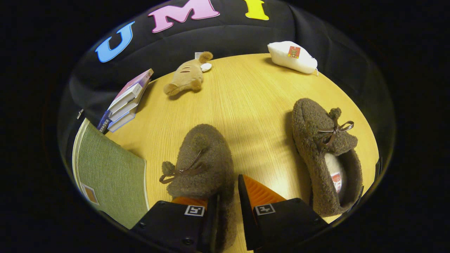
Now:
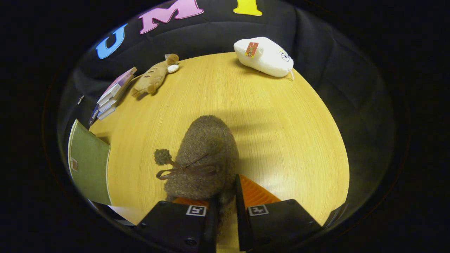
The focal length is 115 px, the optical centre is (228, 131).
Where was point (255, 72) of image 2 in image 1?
[290, 70]
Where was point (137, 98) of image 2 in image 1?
[173, 97]
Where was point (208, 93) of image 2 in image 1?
[269, 87]
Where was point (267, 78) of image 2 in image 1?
[302, 75]
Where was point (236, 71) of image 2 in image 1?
[274, 69]
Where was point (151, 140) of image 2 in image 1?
[234, 134]
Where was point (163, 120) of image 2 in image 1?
[238, 112]
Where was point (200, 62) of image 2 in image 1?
[230, 62]
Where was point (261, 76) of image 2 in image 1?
[296, 73]
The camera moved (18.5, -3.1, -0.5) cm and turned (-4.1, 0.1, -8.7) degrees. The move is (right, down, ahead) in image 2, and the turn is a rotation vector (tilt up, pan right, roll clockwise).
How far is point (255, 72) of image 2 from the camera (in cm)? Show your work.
Match in image 1: (290, 70)
Lens distortion: too large to triangulate
Estimated depth ≈ 31.7 cm
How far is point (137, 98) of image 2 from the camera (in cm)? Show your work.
Match in image 1: (173, 97)
Lens distortion: too large to triangulate
Estimated depth ≈ 32.5 cm
